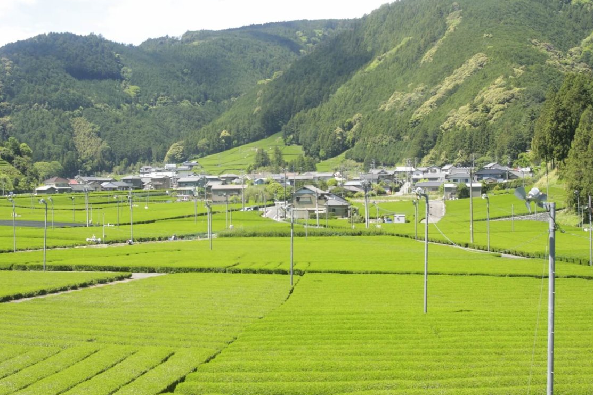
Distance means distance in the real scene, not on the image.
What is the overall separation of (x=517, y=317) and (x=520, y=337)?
14.3 ft

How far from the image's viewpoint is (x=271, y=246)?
67.3 metres

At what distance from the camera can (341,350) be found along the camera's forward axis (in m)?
23.5

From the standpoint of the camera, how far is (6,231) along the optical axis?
78357 millimetres

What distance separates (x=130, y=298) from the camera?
3648 cm

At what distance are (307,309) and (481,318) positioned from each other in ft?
27.8

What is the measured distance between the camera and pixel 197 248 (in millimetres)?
65100

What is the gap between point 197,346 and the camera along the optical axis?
957 inches

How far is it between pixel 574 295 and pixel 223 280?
73.1ft

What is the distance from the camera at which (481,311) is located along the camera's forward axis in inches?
1222

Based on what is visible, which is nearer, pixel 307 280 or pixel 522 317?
pixel 522 317

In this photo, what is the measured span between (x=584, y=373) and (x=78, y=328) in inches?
785

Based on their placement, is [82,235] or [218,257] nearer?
[218,257]

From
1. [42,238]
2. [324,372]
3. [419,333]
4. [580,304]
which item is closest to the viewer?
[324,372]

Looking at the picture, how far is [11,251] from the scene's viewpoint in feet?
206

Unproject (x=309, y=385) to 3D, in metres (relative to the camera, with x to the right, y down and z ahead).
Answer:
(0.39, 5.66, 19.28)

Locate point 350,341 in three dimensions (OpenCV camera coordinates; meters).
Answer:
(2.10, 5.58, 24.78)

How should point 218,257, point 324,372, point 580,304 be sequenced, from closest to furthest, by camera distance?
point 324,372, point 580,304, point 218,257

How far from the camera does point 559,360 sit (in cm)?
2170

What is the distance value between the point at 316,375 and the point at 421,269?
96.7 ft

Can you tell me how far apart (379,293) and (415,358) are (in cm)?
1612

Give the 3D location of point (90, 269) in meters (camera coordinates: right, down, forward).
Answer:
(-16.88, 5.87, 51.43)

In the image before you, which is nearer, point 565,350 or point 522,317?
point 565,350
